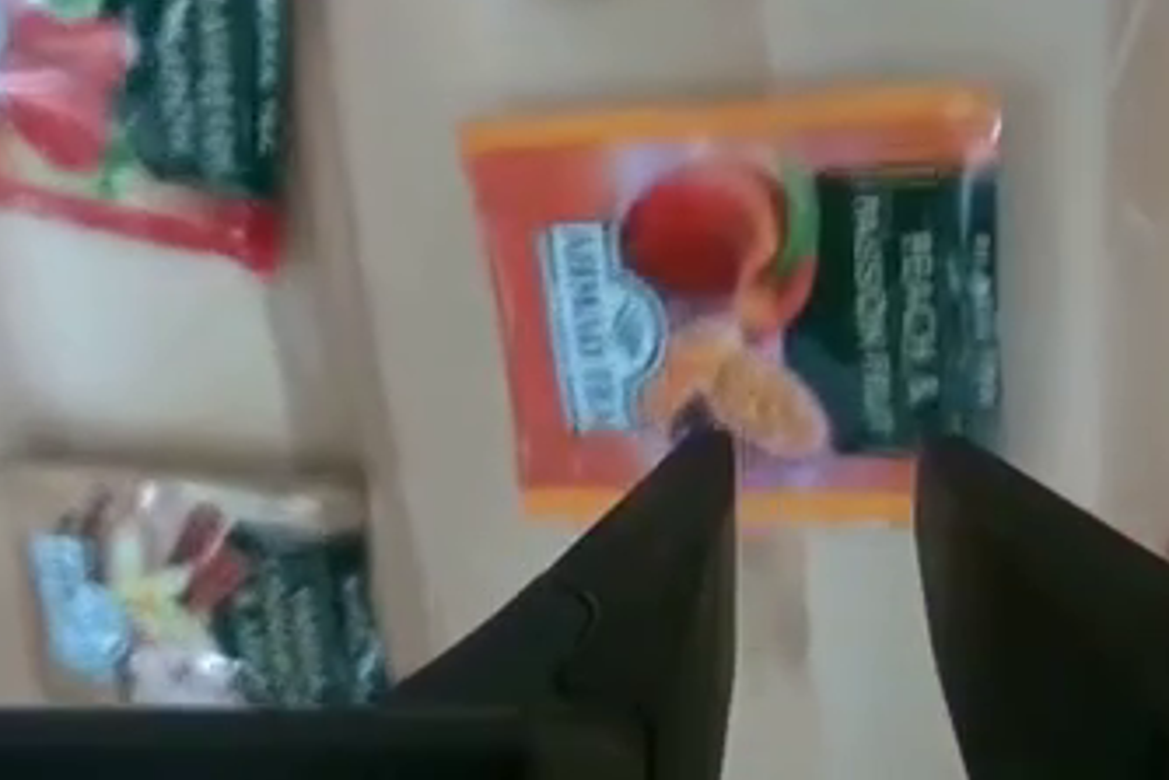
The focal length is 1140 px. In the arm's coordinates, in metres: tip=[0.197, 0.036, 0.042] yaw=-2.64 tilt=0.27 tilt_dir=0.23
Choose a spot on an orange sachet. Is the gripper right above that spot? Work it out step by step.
Orange sachet: at (733, 299)
Going straight down, the gripper lands at: (894, 309)
Error right in the picture ~ -0.023 m
Error up in the picture ~ 0.000 m
Picture right, in the arm's axes = (cos(yaw), sin(yaw)) = (cos(-2.64), sin(-2.64)) = (-0.877, -0.481)
Picture up, in the arm's axes = (-sin(yaw), cos(yaw)) = (0.481, -0.877)
Move = error right * picture right + error up * picture up = -0.023 * (-0.877, -0.481) + 0.000 * (0.481, -0.877) = (0.020, 0.011) m
New position = tip + move = (0.197, 0.036) + (0.020, 0.011) = (0.217, 0.047) m
Distance to move = sqrt(0.020**2 + 0.011**2) = 0.023 m
Lined up (within 0.02 m)? 0.023 >= 0.02, so no
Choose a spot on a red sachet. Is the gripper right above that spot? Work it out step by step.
Red sachet: at (89, 19)
Going straight down, the gripper lands at: (894, 309)
Error right in the picture ~ -0.124 m
Error up in the picture ~ 0.037 m
Picture right, in the arm's axes = (cos(yaw), sin(yaw)) = (cos(-2.64), sin(-2.64)) = (-0.877, -0.481)
Picture up, in the arm's axes = (-sin(yaw), cos(yaw)) = (0.481, -0.877)
Move = error right * picture right + error up * picture up = -0.124 * (-0.877, -0.481) + 0.037 * (0.481, -0.877) = (0.127, 0.027) m
New position = tip + move = (0.197, 0.036) + (0.127, 0.027) = (0.324, 0.063) m
Distance to move = sqrt(0.127**2 + 0.027**2) = 0.130 m
Lined up (within 0.02 m)? 0.130 >= 0.02, so no
